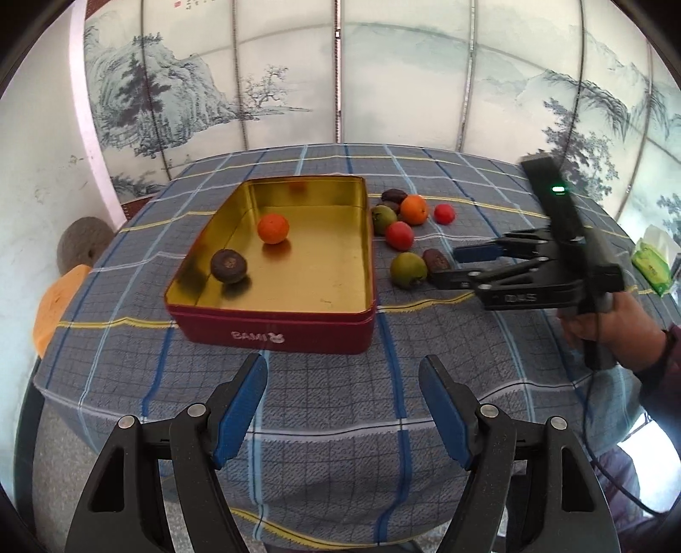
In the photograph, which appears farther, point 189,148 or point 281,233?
point 189,148

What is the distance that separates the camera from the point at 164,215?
1.259ft

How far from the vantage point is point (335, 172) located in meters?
0.469

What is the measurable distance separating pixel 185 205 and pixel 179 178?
7.60 inches

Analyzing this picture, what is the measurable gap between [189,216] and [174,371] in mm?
284

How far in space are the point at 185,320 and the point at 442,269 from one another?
24.1cm

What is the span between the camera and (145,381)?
177 mm

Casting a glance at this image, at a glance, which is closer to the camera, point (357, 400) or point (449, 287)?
point (357, 400)

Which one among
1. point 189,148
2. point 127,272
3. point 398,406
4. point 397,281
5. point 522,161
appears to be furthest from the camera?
point 189,148

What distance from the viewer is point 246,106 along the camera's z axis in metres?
0.915

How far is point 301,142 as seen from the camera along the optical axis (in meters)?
0.968

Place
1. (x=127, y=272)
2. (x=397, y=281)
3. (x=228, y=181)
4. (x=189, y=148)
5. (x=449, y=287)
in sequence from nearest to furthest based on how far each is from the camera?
(x=449, y=287), (x=397, y=281), (x=127, y=272), (x=228, y=181), (x=189, y=148)

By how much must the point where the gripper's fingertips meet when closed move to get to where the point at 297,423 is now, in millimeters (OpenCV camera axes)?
(-30, 60, 33)

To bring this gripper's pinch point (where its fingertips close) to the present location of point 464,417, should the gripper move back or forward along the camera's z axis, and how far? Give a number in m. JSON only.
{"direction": "back", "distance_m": 0.063}

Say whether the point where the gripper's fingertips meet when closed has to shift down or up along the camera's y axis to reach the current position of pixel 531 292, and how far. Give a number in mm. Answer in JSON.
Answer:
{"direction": "up", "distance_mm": 31}

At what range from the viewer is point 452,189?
43.3cm

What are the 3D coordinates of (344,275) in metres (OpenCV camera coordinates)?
(0.003, -0.013, 0.272)

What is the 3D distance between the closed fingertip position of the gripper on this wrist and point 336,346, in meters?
0.067

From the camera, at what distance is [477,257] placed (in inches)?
9.92

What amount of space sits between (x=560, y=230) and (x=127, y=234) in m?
0.586

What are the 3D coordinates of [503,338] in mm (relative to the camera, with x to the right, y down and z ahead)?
(151, 48, 207)

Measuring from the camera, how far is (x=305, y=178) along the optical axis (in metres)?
0.338

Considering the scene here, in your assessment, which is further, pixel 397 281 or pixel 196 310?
pixel 397 281

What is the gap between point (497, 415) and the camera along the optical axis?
0.214 ft

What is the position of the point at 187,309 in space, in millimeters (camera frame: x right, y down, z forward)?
(-122, 17, 180)

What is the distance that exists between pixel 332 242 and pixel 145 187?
1534 millimetres

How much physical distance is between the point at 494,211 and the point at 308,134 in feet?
2.767
